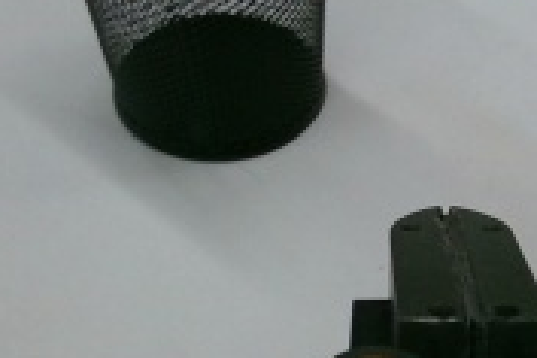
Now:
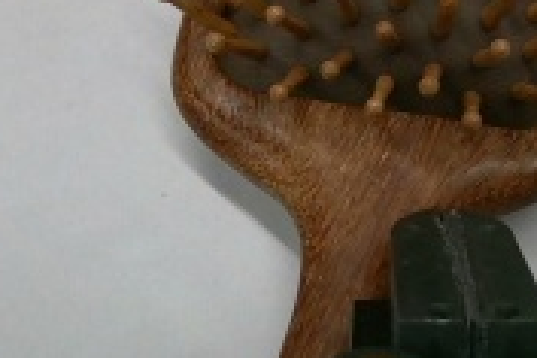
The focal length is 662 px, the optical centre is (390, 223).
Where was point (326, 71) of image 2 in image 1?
out of view
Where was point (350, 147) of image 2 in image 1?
out of view
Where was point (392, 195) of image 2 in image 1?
out of view
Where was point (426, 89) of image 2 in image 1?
out of view
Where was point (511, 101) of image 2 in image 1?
out of view
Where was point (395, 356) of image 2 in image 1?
on the gripper
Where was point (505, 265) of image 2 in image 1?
on the gripper
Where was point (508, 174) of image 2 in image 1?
out of view
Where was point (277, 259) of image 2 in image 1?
out of view
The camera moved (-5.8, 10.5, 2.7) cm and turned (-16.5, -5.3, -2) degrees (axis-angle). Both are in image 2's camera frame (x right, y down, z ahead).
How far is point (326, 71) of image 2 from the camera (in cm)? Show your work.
Match in image 1: out of view, so can't triangulate
Depth ≈ 10.5 cm
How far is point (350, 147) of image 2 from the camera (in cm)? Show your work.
Match in image 1: out of view, so can't triangulate
Depth ≈ 10.6 cm
